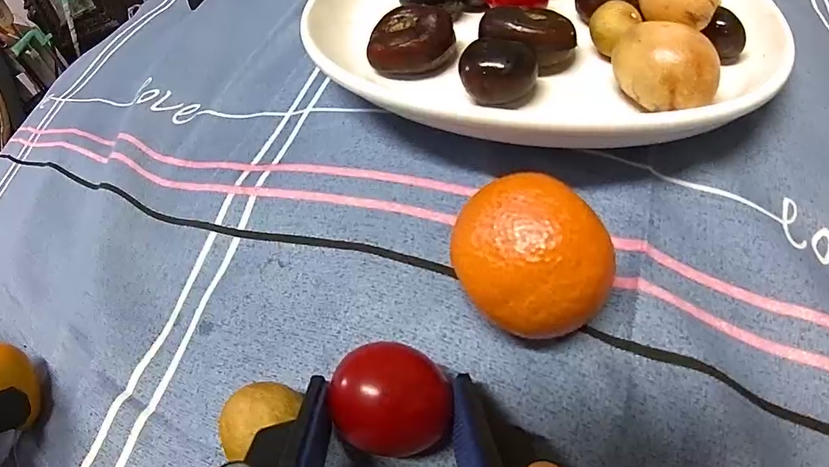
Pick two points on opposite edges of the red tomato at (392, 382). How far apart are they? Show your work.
Actual span ≈ 2.9 cm
Edge pixels: (385, 456), (396, 342)
Apparent span = √((396 - 385)² + (456 - 342)²) = 115 px
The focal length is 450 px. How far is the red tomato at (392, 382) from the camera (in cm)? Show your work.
Distance = focal length · actual span / apparent span = 450 · 2.9 / 115 = 11.3 cm
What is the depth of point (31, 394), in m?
0.149
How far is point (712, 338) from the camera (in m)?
0.109
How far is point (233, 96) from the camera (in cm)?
24.0
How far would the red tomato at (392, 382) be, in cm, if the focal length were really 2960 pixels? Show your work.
Distance = focal length · actual span / apparent span = 2960 · 2.9 / 115 = 74.6 cm
